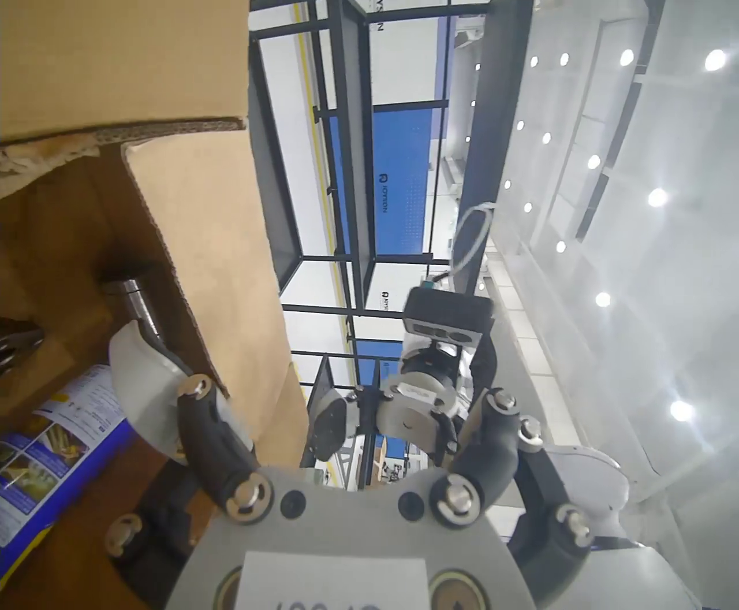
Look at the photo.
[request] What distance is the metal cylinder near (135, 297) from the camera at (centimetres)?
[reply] 24.7 cm
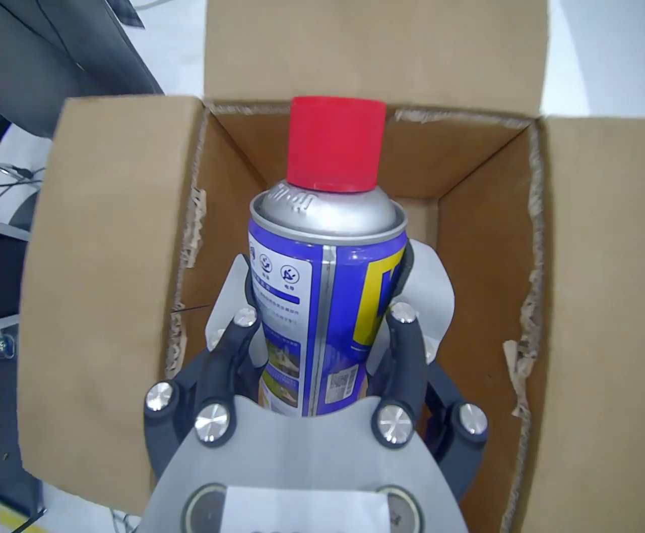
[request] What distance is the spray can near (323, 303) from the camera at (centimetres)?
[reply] 8.5 cm
